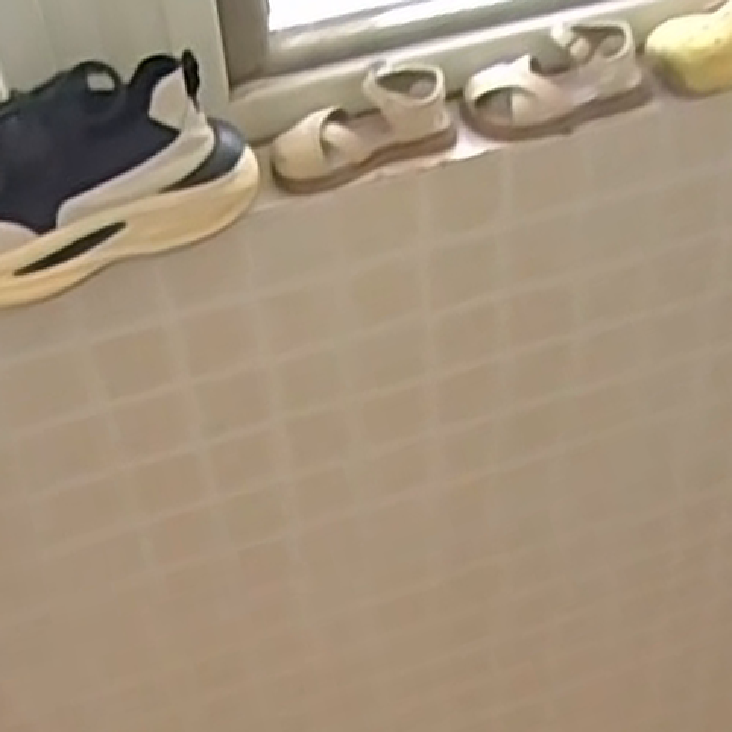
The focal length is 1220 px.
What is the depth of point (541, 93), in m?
1.010
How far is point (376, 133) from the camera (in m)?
0.991
